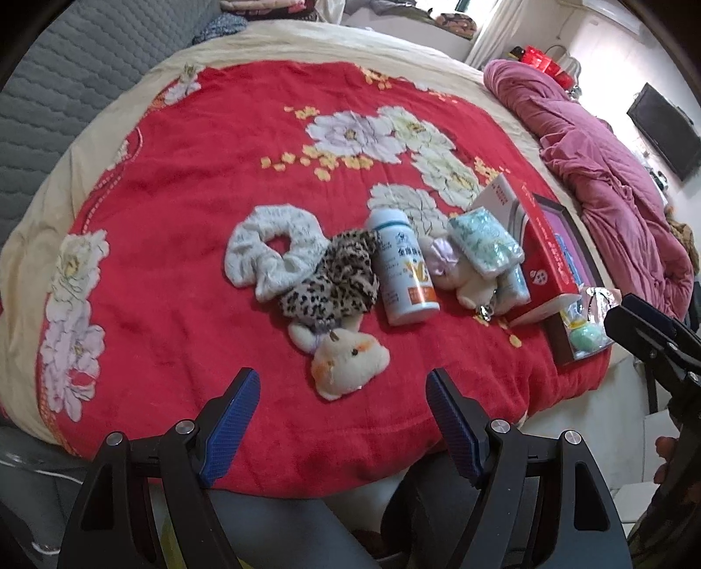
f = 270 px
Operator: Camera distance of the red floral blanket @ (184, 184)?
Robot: 264 mm
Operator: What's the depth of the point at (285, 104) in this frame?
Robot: 386 mm
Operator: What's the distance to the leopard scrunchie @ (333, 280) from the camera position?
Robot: 213 mm
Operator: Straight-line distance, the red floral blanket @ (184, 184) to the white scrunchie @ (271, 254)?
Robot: 170 mm
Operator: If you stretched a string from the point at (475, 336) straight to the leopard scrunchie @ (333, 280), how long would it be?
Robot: 155 mm
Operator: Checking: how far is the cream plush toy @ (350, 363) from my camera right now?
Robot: 192 mm
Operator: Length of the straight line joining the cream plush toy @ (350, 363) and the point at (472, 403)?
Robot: 113 mm
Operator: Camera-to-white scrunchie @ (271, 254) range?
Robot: 224 mm
